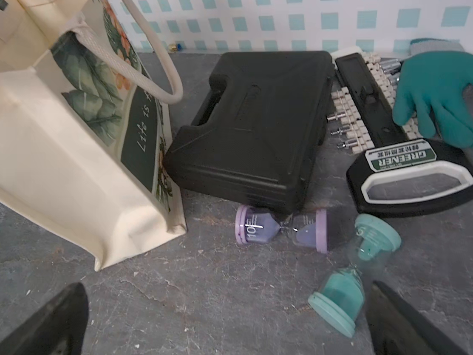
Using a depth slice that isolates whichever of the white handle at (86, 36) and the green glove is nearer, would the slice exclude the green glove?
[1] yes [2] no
1
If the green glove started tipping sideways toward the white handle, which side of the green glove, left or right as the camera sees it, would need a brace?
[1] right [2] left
2
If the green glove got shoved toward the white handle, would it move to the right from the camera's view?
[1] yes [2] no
2
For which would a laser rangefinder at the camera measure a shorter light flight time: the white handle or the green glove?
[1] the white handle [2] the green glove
1
